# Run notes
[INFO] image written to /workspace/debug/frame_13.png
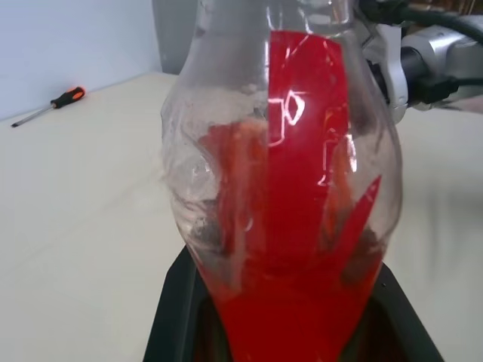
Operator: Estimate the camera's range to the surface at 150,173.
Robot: approximately 39 cm
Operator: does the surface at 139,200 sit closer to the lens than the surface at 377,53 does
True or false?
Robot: false
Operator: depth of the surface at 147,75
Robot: approximately 82 cm
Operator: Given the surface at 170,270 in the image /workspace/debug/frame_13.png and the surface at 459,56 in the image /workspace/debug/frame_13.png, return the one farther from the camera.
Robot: the surface at 459,56 in the image /workspace/debug/frame_13.png
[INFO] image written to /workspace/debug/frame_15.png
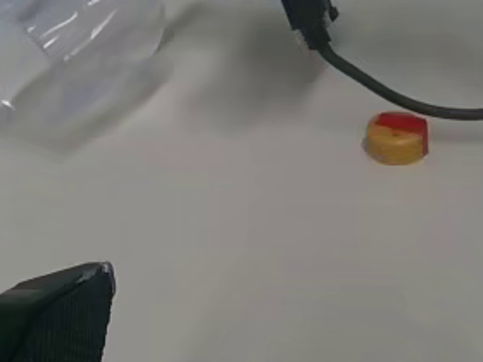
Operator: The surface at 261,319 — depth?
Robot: approximately 25 cm
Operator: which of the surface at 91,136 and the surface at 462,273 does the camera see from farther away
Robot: the surface at 91,136
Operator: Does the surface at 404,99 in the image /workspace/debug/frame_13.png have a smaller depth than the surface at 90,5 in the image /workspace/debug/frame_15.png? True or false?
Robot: true
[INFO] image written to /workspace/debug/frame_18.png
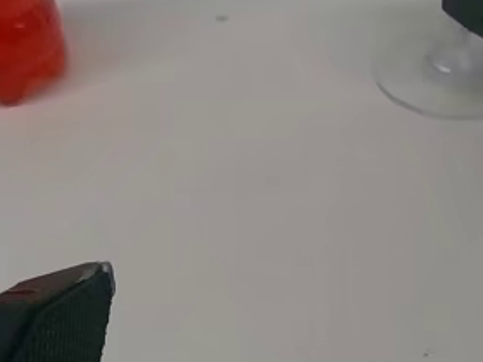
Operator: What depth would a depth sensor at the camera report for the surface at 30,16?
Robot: approximately 29 cm
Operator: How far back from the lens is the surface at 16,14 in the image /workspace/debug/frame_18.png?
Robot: approximately 28 cm
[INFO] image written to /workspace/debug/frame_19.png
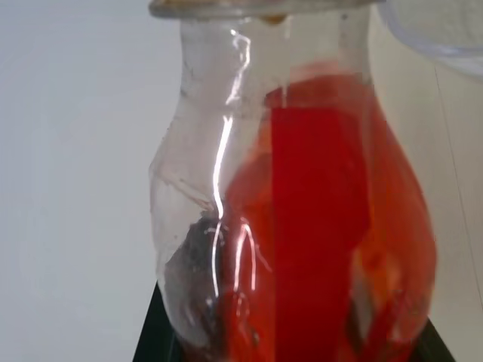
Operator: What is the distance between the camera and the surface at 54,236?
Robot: approximately 40 cm
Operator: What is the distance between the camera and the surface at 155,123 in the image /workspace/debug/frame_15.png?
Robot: approximately 36 cm
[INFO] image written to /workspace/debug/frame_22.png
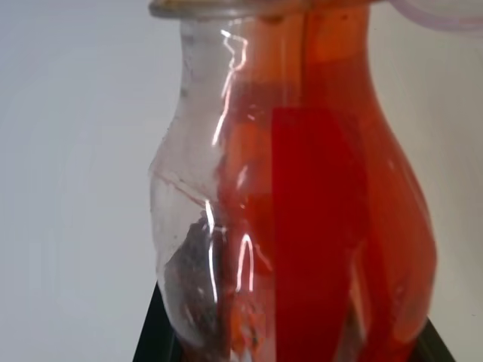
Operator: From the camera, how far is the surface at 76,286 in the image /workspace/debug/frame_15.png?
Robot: approximately 9 cm
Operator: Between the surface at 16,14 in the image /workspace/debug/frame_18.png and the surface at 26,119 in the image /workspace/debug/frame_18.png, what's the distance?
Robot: approximately 4 cm
